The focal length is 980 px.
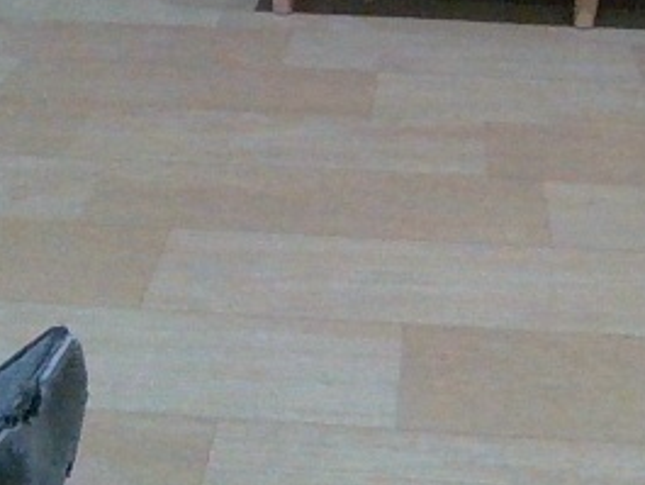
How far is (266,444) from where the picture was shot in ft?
2.61

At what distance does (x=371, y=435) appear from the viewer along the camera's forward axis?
798 mm

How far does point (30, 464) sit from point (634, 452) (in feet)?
2.47

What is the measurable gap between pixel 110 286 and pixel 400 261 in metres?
0.28

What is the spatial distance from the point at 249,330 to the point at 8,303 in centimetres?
23.4

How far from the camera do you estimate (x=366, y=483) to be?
761 millimetres

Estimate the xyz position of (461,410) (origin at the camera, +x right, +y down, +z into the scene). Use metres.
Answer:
(0.117, 0.140, 0.821)

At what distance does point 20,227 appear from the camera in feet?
3.40

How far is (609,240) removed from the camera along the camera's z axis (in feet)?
3.26

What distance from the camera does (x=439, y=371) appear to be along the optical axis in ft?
2.81

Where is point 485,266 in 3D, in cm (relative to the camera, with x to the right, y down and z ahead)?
(16.3, 2.4, 96.7)

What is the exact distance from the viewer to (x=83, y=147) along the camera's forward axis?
1158mm

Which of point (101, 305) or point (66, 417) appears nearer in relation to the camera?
point (66, 417)

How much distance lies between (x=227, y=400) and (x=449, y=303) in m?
0.23

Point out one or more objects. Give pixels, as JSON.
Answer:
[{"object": "floor", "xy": [407, 205]}]

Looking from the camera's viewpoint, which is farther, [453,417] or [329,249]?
[329,249]

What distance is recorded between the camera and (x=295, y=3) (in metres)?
1.49
